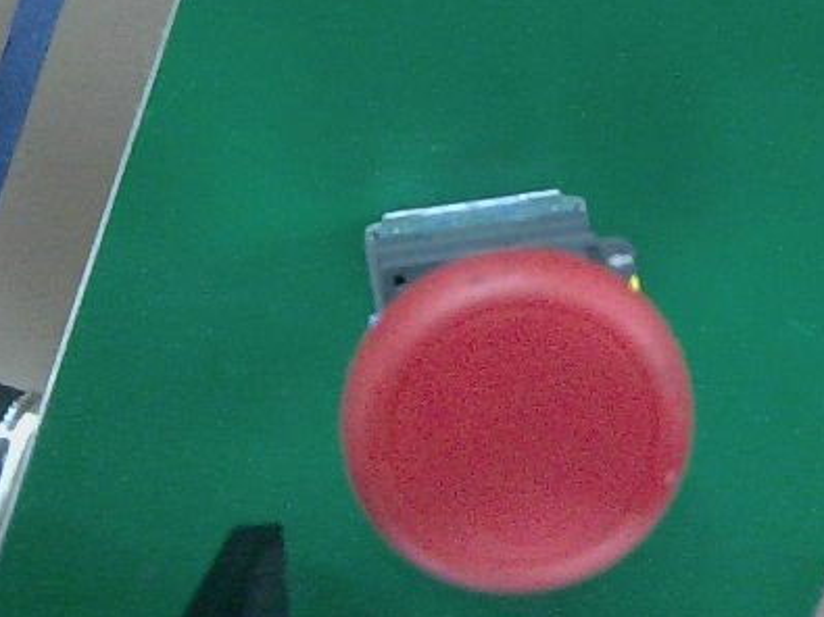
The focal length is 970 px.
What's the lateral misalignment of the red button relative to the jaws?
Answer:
left by 0.9 cm
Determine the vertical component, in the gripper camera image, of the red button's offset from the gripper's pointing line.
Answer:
up by 3.4 cm
